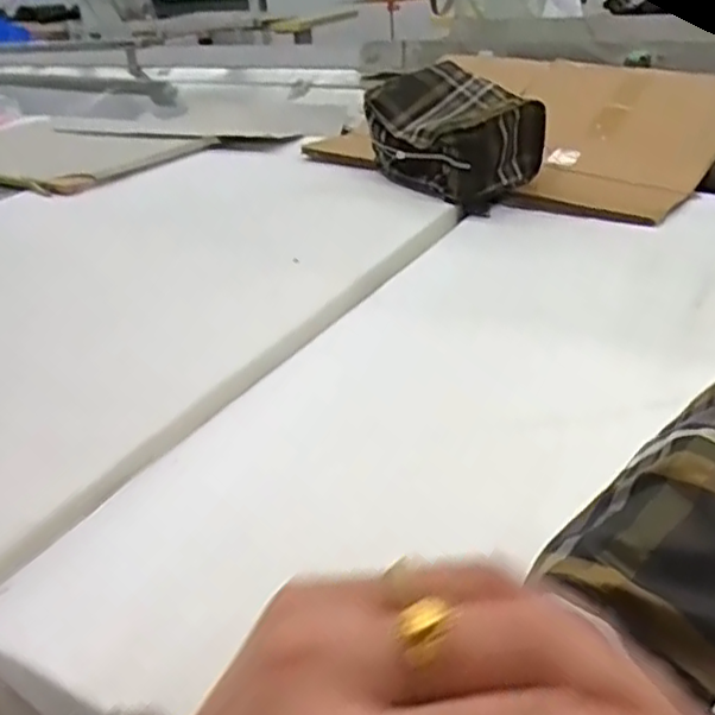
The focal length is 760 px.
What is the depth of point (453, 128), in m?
1.081
